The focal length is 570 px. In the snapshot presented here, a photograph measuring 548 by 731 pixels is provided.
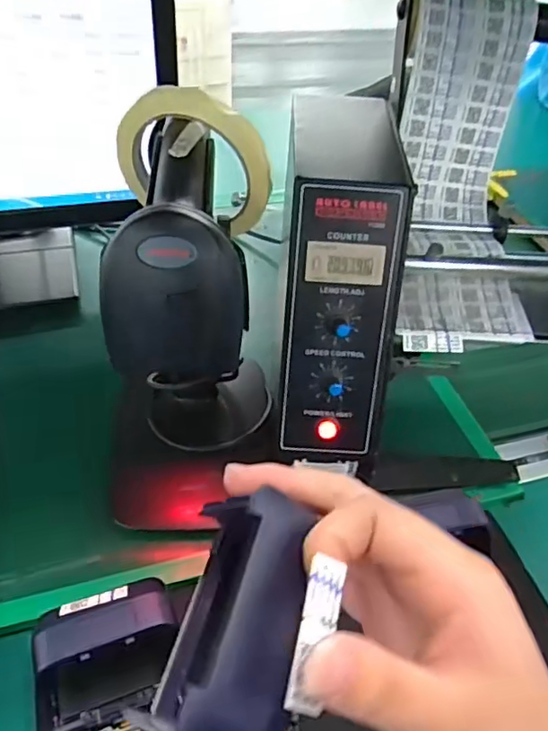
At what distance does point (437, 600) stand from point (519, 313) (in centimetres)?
27.5

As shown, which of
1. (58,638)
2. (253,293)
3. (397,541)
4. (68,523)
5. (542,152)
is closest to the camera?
(397,541)

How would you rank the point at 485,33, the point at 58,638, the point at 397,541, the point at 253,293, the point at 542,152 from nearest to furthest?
the point at 397,541, the point at 58,638, the point at 485,33, the point at 253,293, the point at 542,152

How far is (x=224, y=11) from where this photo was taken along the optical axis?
1.22 metres

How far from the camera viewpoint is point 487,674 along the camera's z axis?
0.15m

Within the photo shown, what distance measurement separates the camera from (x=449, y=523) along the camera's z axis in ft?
1.26

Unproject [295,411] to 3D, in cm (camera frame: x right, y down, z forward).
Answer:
(1.5, 3.2, 38.8)

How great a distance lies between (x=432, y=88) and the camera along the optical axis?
400mm

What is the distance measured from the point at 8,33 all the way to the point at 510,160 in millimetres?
1121

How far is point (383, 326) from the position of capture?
370mm

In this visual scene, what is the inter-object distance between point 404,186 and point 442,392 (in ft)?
0.79

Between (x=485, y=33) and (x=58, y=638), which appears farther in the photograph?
(x=485, y=33)

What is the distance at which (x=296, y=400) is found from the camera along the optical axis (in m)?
0.39

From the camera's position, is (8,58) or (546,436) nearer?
(8,58)

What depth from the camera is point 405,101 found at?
1.322 ft

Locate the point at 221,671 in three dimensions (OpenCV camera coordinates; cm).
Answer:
(-1.4, 8.3, 15.3)

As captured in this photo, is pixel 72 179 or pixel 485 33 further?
pixel 72 179

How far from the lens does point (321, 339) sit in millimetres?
372

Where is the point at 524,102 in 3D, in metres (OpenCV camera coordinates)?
(0.523, -0.547, 1.212)

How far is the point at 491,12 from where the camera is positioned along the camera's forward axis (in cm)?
39.0

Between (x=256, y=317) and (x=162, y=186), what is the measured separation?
7.48 inches

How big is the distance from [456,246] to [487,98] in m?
0.10

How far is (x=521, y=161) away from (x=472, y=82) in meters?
0.96
